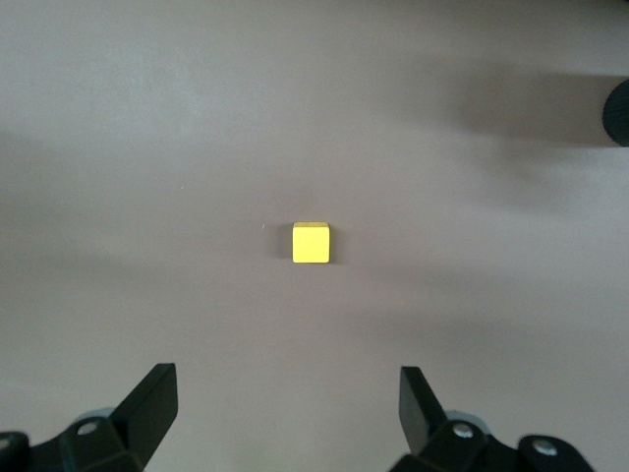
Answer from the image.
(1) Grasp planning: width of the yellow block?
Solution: Probably around 4.9cm.
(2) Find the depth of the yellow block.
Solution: The yellow block sits about 51.8cm away.
